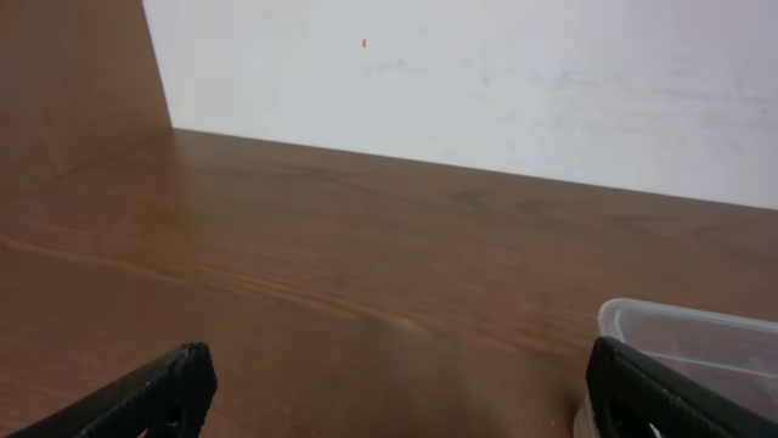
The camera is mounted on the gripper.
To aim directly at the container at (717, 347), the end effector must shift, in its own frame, down.
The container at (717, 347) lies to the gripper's right.
